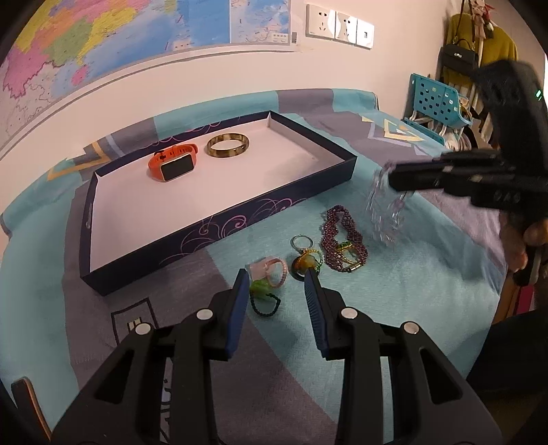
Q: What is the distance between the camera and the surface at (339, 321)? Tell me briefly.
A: It's roughly 7.4cm from the lens.
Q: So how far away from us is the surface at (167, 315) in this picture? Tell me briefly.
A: I'd say 12.8cm.
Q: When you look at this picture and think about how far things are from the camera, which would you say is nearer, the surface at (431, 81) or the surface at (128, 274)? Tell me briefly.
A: The surface at (128, 274) is the nearer one.
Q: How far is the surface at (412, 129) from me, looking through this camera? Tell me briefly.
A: Approximately 40.5cm.
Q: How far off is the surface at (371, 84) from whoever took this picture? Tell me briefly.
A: About 52.1cm from the camera.
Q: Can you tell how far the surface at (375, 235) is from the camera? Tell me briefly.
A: It's 18.5cm away.
